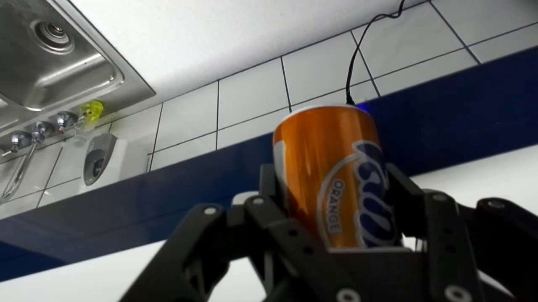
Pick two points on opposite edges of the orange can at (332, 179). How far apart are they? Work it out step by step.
Actual span: about 4.9 cm
Endpoints: (281, 187), (385, 171)
Span in the image = sqrt((385 - 281)^2 + (187 - 171)^2) = 105 px
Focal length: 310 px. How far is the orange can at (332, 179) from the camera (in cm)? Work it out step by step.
Depth = focal length * actual span / span in the image = 310 * 4.9 / 105 = 14.5 cm
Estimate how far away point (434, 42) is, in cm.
70.8
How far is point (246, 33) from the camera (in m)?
0.817
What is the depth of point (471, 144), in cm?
19.1
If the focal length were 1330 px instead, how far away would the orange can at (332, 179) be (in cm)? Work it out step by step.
Depth = focal length * actual span / span in the image = 1330 * 4.9 / 105 = 62.1 cm
